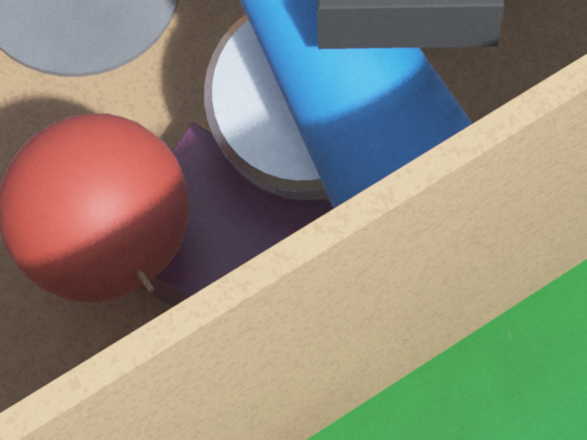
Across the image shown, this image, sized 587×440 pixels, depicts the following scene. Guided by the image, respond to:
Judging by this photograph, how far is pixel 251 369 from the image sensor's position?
0.604 meters

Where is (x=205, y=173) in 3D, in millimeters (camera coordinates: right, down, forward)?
(-39, -21, 757)

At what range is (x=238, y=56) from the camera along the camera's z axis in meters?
0.727

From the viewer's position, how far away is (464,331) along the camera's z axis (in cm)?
75.4

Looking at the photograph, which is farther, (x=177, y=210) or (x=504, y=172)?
(x=177, y=210)

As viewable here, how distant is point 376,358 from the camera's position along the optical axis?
0.700 metres

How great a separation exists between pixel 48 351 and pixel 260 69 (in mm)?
157

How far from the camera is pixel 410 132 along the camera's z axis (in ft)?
2.151

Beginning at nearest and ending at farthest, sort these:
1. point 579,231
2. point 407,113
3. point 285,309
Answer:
1. point 285,309
2. point 407,113
3. point 579,231

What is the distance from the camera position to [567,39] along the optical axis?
81.7 centimetres

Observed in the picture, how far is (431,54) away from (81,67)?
0.165 metres

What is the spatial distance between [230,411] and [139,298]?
0.144m

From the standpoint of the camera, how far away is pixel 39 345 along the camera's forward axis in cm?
75.7

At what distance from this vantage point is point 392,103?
0.658m

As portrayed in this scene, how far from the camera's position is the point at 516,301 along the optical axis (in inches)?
30.09

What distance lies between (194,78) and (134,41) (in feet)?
0.111

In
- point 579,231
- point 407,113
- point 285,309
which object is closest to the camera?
point 285,309

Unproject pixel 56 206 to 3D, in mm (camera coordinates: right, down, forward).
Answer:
(-92, -5, 669)

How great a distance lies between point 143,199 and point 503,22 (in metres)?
0.232

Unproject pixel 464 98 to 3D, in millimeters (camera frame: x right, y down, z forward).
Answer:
(80, -57, 804)

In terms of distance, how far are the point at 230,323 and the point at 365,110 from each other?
14.3cm

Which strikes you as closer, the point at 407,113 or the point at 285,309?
the point at 285,309
